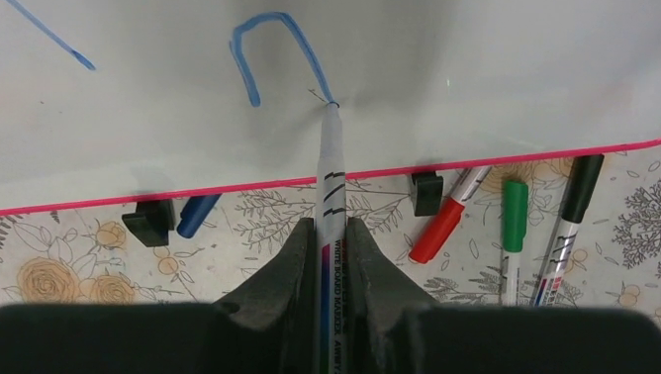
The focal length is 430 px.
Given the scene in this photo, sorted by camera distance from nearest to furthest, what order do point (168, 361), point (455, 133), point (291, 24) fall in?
1. point (168, 361)
2. point (291, 24)
3. point (455, 133)

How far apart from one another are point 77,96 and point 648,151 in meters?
0.29

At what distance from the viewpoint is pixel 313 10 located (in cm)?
13.9

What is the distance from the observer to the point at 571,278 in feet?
0.85

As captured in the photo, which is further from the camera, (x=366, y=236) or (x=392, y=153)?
(x=392, y=153)

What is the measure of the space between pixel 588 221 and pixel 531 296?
0.182 ft

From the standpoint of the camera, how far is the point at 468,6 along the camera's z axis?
13.9 cm

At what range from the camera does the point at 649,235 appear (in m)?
0.25

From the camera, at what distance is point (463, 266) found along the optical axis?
25.8 centimetres

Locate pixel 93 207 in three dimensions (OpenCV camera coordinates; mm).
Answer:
(-143, 12, 258)

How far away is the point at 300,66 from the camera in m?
0.16

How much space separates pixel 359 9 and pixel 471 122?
8.3 centimetres

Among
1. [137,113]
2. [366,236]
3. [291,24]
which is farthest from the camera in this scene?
[137,113]

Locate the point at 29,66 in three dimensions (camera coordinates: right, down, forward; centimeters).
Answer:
(-11.0, -4.4, 15.4)

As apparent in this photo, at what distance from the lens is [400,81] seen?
17.0 cm

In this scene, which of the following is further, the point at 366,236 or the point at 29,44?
the point at 29,44

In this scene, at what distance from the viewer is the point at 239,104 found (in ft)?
0.58

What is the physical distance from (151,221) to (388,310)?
18.6 cm

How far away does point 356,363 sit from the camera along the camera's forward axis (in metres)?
0.09

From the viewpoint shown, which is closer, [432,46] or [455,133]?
[432,46]

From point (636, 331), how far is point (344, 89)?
15.0cm

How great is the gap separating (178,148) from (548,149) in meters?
0.18

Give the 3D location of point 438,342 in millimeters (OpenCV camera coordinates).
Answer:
(8, 12, 33)
